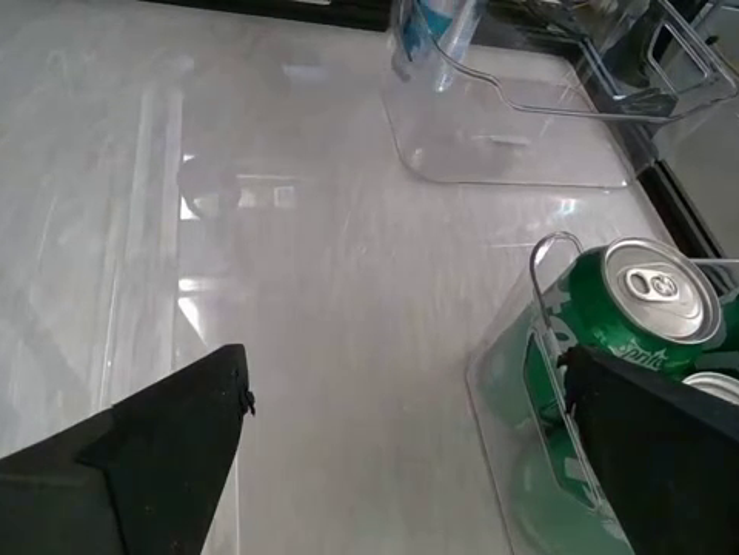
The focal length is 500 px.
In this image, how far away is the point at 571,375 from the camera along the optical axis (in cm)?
10.2

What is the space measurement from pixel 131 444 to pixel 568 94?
56.8cm

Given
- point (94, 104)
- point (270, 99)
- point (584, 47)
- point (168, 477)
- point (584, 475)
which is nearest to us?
point (168, 477)

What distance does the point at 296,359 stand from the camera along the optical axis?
298 millimetres

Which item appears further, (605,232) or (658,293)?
(605,232)

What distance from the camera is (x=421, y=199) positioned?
0.397 m

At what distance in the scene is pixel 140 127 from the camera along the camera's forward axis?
1.215ft

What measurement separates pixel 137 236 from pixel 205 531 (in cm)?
27.0

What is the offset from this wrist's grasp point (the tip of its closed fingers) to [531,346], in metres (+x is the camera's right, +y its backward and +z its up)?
(0.068, -0.130, -0.014)

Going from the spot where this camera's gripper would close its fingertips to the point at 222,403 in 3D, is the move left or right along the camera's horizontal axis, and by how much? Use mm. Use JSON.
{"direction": "left", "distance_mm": 36}

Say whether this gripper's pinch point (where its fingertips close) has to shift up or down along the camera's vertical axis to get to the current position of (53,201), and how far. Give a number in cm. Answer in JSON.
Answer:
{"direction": "up", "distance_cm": 6.8}

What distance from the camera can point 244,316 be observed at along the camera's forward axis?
305 millimetres

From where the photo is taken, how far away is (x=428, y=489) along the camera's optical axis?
0.274 meters

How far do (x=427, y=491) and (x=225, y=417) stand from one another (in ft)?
0.691

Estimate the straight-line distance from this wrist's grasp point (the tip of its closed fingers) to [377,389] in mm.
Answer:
197

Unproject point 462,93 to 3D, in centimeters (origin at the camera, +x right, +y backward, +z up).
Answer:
(9.1, -49.0, 18.0)

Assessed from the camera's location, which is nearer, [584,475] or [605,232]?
[584,475]

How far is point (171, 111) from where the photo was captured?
38.7 cm

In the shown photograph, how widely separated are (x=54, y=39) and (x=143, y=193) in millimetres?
182

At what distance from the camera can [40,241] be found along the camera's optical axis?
0.301 metres

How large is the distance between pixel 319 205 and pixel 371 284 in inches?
2.92

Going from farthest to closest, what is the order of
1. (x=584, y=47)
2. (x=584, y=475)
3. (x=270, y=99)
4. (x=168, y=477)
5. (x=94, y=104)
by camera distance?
(x=584, y=47)
(x=270, y=99)
(x=94, y=104)
(x=584, y=475)
(x=168, y=477)

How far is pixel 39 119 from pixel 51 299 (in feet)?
0.505

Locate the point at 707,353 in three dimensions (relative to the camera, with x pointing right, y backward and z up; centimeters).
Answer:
(16.2, -24.0, -3.7)

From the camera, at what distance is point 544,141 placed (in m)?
0.477

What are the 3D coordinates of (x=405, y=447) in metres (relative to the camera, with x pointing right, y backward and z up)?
(0.021, -0.284, -0.097)

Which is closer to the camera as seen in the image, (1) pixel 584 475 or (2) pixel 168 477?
(2) pixel 168 477
